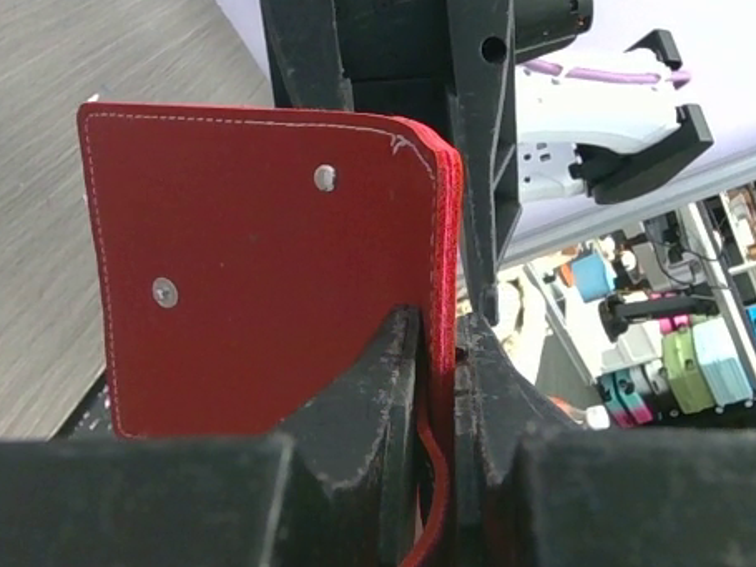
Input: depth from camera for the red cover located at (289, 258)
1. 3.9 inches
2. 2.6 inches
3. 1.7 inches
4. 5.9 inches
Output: 4
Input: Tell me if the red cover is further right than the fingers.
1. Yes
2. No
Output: 2
